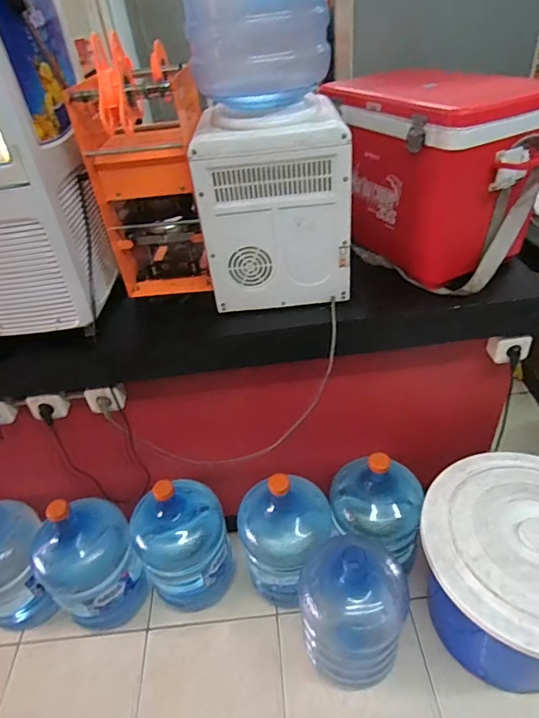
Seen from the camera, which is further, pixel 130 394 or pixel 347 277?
pixel 130 394

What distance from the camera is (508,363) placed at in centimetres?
118.8

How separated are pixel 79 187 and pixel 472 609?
1266mm

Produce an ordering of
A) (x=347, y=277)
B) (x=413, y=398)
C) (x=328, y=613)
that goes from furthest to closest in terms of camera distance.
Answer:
(x=413, y=398)
(x=328, y=613)
(x=347, y=277)

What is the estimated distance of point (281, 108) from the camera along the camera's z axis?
0.911 meters

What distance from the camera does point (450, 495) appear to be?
1209 mm

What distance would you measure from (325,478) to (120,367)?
680 mm

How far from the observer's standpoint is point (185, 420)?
4.299 ft

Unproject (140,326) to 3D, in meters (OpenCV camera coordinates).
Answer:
(-0.325, -0.083, 1.164)

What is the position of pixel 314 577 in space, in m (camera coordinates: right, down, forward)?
(0.118, 0.572, 1.205)

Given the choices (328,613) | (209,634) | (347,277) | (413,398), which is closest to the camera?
(347,277)

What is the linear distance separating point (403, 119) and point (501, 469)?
91.3cm

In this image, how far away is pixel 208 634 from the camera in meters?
1.477

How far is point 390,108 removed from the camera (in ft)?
3.317

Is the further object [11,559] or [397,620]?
[11,559]

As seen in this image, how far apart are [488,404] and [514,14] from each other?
3.987 ft

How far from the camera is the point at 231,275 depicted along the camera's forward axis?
3.424ft

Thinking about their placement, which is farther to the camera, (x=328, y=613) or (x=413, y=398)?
(x=413, y=398)

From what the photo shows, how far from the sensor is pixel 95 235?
1063mm

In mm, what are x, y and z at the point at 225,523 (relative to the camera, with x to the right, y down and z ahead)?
(-134, 503, 1404)

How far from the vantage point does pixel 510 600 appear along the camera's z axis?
0.998 m

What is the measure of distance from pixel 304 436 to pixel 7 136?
3.321ft

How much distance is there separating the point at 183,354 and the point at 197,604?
2.597ft
